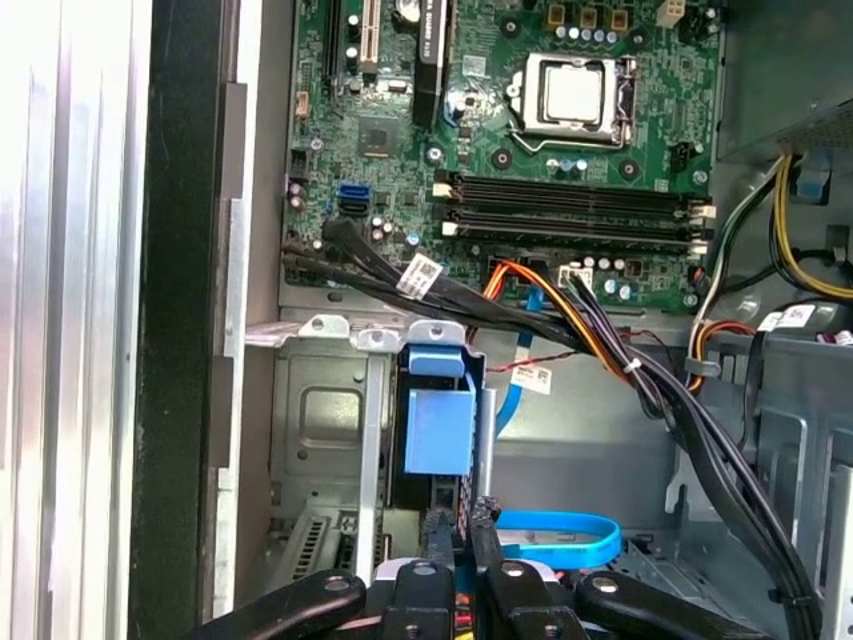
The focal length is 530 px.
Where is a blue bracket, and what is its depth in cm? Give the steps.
Pixel: (440, 423)
Edge pixels: (439, 473), (443, 345)
Span in the image = √((443 − 439)² + (473 − 345)²) = 128 px
Real span ≈ 4.0 cm
Distance from the camera = focal length × real span ÷ span in the image = 530 × 4.0 ÷ 128 = 16.6 cm
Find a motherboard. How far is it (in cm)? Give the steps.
Pixel: (484, 132)
Edge pixels: (291, 134), (710, 157)
Span in the image = √((710 − 291)² + (157 − 134)²) = 420 px
Real span ≈ 24.3 cm
Distance from the camera = focal length × real span ÷ span in the image = 530 × 24.3 ÷ 420 = 30.7 cm
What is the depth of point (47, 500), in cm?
31.4
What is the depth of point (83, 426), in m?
0.312
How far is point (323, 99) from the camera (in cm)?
29.2
